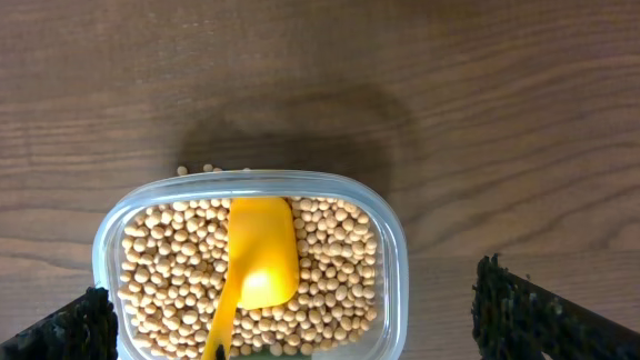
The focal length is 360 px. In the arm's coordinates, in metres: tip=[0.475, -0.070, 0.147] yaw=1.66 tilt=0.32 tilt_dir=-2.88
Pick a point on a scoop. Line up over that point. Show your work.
Scoop: pixel (262, 255)
Where the gripper would land: (292, 222)
Offset right in the picture ~ -0.014 m
Offset up in the picture ~ -0.012 m
Picture right, in the arm's axes = (cos(yaw), sin(yaw)) = (cos(1.66), sin(1.66)) = (-0.089, 0.996)
Picture up, in the arm's axes = (-sin(yaw), cos(yaw)) = (-0.996, -0.089)
Move = offset right * picture right + offset up * picture up = -0.014 * (-0.089, 0.996) + (-0.012) * (-0.996, -0.089) = (0.013, -0.013) m
New position = tip + move = (0.475, -0.070) + (0.013, -0.013) = (0.488, -0.083) m
Length of the move = sqrt(0.013**2 + (-0.013)**2) = 0.018 m
Lined up before the move (within 0.02 m)? 0.018 < 0.02, so yes
